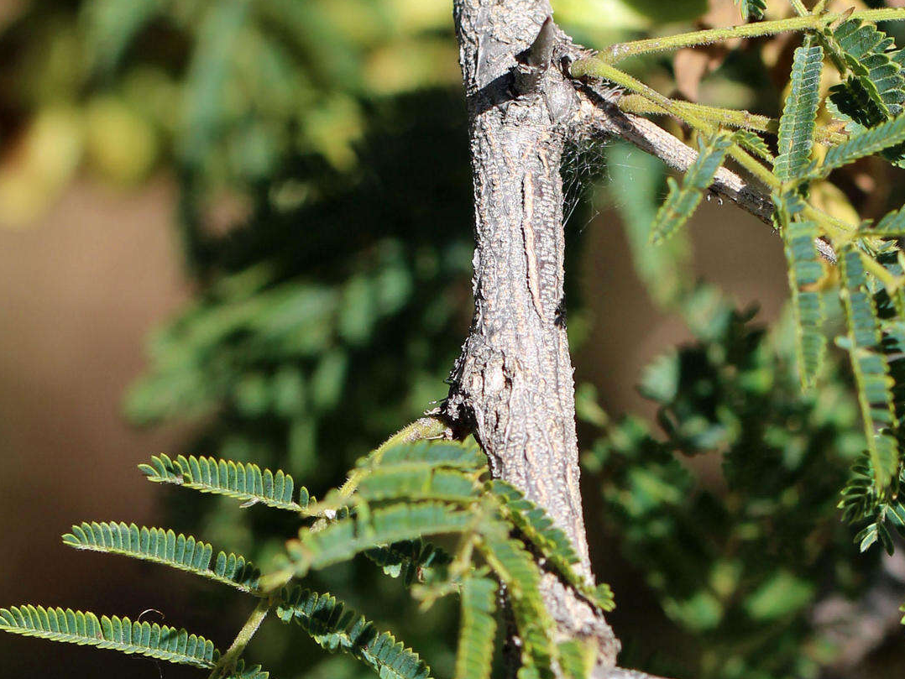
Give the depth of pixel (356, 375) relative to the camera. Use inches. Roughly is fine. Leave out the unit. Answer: 11
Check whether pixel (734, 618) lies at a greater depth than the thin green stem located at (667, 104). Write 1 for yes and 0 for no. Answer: 1
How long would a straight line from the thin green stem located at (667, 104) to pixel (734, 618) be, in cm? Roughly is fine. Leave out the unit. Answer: 12
